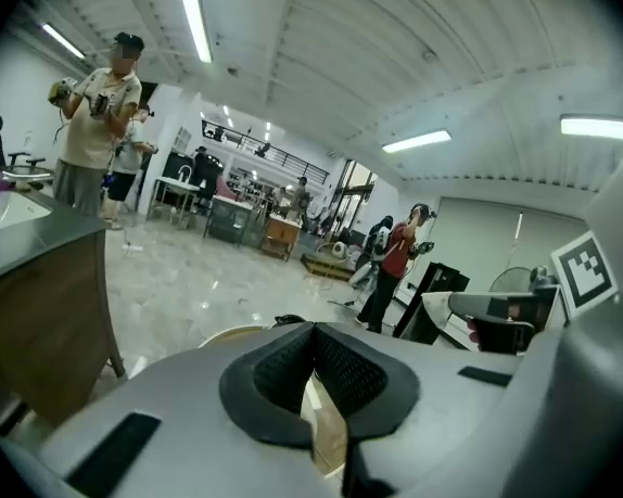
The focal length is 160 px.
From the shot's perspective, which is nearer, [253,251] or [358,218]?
[253,251]

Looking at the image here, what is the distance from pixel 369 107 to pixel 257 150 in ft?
10.49

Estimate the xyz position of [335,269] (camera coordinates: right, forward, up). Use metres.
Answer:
(0.492, 3.269, -0.419)

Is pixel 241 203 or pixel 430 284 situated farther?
pixel 241 203

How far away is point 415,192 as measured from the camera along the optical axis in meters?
3.37

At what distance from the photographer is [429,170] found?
274.2 cm

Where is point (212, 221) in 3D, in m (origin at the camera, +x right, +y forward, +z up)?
(-1.841, 2.741, 0.491)

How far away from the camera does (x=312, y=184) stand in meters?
4.61

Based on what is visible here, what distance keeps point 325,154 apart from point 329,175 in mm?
624

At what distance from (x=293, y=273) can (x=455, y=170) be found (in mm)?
3504

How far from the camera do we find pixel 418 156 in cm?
248.0

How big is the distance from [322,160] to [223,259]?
3.92m

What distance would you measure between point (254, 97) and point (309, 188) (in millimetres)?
2782

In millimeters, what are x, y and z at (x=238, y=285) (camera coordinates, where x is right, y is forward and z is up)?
(-794, 1677, -405)

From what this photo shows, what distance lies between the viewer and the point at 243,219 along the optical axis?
9.573ft

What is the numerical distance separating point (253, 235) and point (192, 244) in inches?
46.84

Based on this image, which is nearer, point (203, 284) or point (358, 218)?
point (203, 284)

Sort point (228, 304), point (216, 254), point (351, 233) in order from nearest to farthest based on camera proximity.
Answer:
1. point (228, 304)
2. point (216, 254)
3. point (351, 233)

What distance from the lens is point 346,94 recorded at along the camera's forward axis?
1.73 meters

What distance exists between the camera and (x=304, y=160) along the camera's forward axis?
4.30 m

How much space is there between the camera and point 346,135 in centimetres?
281.6

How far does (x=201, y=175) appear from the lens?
257.2cm

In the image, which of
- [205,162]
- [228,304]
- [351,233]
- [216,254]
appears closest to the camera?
[228,304]
